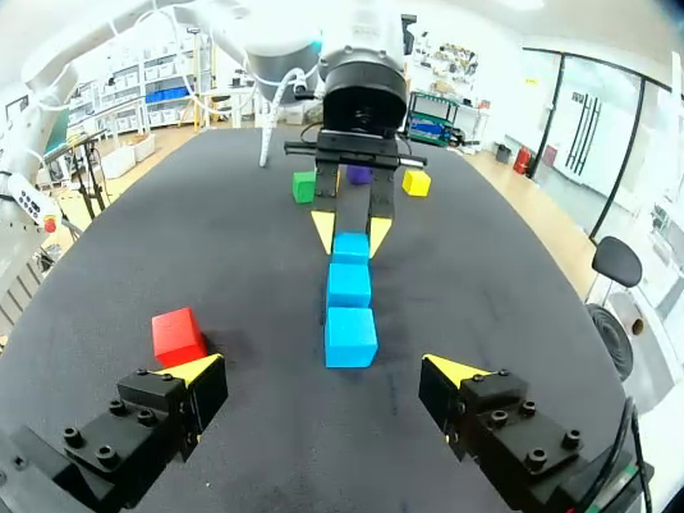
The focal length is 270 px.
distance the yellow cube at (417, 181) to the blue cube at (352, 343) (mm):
295
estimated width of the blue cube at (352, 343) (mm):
31
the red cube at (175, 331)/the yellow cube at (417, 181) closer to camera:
red cube
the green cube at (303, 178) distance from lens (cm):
32.0
